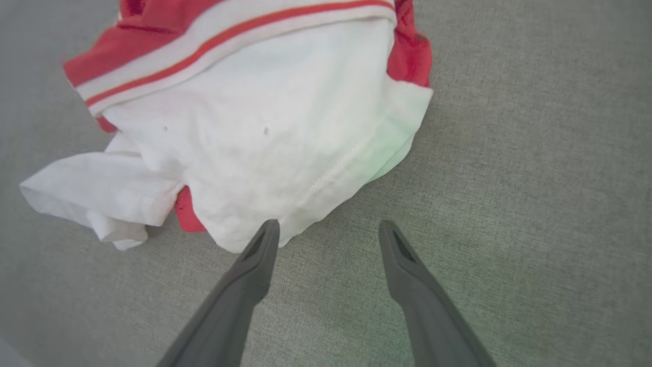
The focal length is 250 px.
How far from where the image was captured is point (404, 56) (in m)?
0.147

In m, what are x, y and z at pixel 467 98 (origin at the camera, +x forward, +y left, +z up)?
(0.152, -0.087, 0.051)

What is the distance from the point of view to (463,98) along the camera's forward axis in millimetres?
152

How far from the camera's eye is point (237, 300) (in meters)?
0.071

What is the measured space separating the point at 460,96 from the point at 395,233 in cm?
10.9

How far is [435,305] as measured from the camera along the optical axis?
67mm

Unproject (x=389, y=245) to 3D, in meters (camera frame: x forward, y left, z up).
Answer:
(0.090, -0.023, -0.023)

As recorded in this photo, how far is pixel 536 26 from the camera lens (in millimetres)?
160

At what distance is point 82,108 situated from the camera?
0.729 feet

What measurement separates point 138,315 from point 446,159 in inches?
8.79

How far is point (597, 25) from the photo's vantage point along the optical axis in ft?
0.505

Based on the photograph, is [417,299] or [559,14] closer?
[417,299]

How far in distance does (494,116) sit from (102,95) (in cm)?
20.7

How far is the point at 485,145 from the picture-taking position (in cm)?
14.2

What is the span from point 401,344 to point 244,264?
99mm

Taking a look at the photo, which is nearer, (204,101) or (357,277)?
(204,101)

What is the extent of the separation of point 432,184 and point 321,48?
0.304ft

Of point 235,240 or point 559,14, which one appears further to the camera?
point 559,14

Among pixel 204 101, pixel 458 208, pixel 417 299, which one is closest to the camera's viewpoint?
pixel 417 299

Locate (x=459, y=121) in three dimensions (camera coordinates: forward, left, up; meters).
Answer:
(0.149, -0.080, 0.037)

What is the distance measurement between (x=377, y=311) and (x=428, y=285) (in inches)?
2.91

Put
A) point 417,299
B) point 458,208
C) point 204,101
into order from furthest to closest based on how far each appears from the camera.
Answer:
point 458,208 > point 204,101 > point 417,299

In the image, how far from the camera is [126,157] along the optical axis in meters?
0.120
